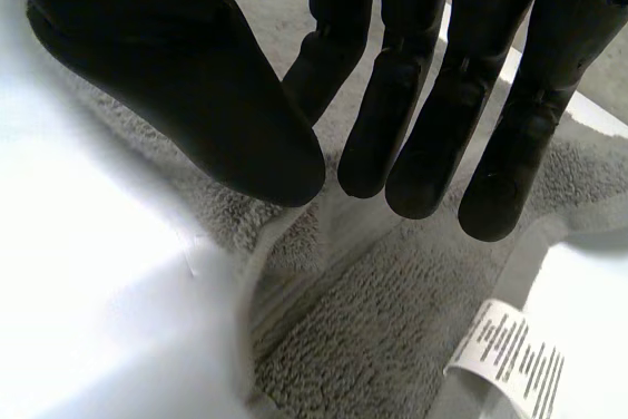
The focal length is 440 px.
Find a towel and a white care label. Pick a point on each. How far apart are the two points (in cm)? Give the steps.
Towel: pixel (360, 301), depth ≈ 16.1 cm
White care label: pixel (503, 349), depth ≈ 16.2 cm
Offset in the image plane ≈ 5.6 cm
Depth offset = 16.2 − 16.1 = 0.1 cm
Straight-line distance = √(offset in the image plane² + depth offset²) = √(5.6² + 0.1²) = 5.6 cm
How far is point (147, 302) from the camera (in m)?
0.136
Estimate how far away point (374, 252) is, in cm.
18.3
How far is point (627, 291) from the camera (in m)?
0.250
